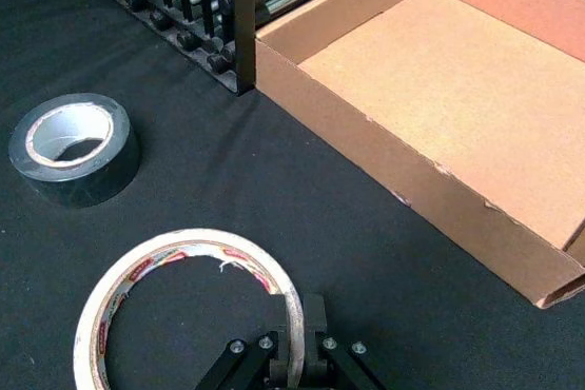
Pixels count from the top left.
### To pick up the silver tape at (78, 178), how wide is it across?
Probably around 56 mm.

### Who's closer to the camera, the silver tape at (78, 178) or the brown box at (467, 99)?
The silver tape sits closer.

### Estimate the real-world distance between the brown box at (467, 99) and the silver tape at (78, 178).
About 233 mm.

